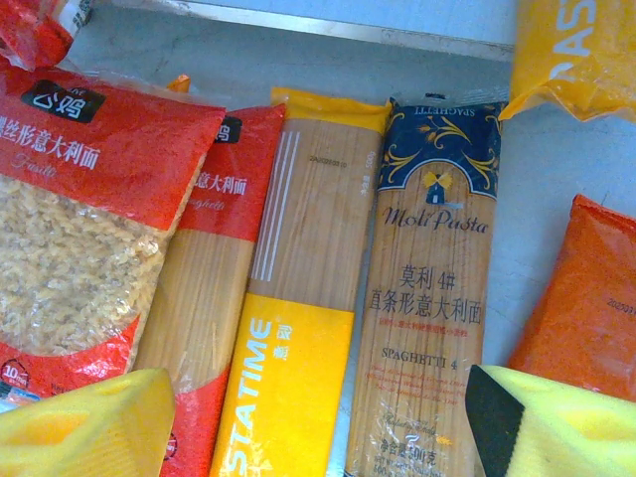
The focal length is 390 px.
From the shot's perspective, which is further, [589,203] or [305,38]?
[305,38]

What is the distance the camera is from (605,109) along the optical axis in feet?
0.612

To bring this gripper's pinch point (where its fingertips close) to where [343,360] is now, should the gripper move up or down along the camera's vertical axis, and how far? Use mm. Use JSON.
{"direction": "down", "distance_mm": 46}

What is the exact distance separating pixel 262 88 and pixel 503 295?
0.243 metres

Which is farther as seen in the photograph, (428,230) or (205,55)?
(205,55)

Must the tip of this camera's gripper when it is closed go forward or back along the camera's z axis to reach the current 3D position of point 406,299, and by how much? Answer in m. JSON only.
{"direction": "forward", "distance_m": 0.160}

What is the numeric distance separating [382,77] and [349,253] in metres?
0.145

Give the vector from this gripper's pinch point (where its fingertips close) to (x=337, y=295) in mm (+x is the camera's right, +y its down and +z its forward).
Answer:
(15, 3, 174)

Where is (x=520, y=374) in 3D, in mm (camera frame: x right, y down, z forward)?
(44, 29, 83)

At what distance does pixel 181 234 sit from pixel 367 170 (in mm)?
137

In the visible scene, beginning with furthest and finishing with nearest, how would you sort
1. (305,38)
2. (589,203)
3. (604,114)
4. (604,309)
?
(305,38)
(589,203)
(604,309)
(604,114)

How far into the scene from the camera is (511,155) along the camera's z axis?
0.283 m

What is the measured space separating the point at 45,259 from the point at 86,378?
0.264ft

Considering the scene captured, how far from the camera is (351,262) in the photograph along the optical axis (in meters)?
0.270

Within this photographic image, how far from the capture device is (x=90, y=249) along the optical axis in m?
0.247

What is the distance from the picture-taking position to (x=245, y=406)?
25.3cm

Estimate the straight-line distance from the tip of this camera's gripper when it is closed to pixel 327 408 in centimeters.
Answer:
18.3

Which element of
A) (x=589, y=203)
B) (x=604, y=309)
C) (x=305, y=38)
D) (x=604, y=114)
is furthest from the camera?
(x=305, y=38)

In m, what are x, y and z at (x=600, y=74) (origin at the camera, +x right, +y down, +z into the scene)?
(0.135, -0.078, 0.182)

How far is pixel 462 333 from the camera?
24.2cm

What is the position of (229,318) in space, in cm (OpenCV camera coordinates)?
(-5.7, 5.3, 26.5)

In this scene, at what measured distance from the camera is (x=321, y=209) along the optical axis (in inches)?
10.70

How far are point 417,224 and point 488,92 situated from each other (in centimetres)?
11.4

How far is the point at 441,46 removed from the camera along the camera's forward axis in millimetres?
245

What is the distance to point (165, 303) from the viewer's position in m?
0.267

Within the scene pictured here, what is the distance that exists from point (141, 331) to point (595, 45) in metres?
0.301
